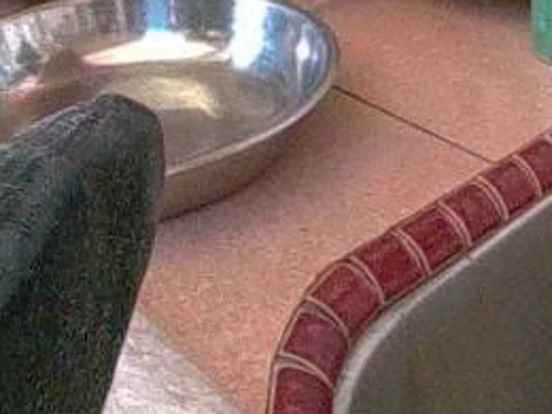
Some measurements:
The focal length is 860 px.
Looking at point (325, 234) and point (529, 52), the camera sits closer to point (325, 234).
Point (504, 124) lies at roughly 0.32 meters from the camera.
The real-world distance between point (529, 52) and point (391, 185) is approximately 0.12 meters.
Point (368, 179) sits 0.30 meters from the camera.
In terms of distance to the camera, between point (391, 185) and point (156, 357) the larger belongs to point (391, 185).
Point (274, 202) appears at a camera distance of 0.29 meters.
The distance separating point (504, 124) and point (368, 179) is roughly 0.06 meters.
